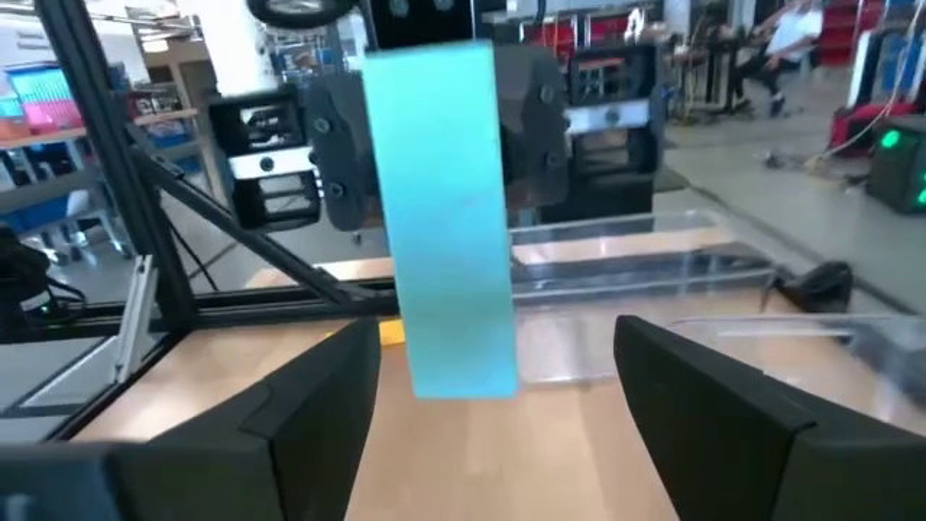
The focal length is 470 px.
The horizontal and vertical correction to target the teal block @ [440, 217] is 0.015 m left and 0.025 m up.
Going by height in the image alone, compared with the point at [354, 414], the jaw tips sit higher.
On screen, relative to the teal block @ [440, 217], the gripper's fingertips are lower.
